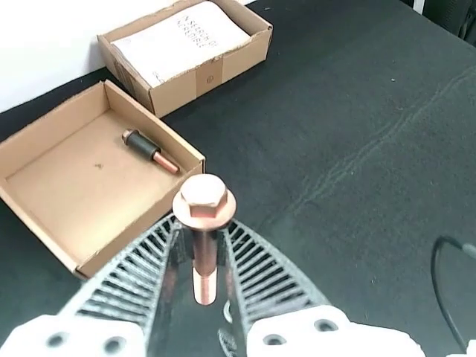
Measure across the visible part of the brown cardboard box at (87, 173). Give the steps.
Real size: about 15.4 cm
Opposite edges: (29, 228), (152, 114)
Size in pixels = sqrt((152 - 29)^2 + (228 - 114)^2) = 168 px
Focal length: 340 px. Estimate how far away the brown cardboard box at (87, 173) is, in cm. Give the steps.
Distance = focal length * real size / size in pixels = 340 * 15.4 / 168 = 31.2 cm
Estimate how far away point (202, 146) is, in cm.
38.3
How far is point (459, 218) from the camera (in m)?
0.373
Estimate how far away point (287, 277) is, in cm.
9.5
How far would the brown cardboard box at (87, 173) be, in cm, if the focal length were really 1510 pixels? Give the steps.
Distance = focal length * real size / size in pixels = 1510 * 15.4 / 168 = 138.4 cm
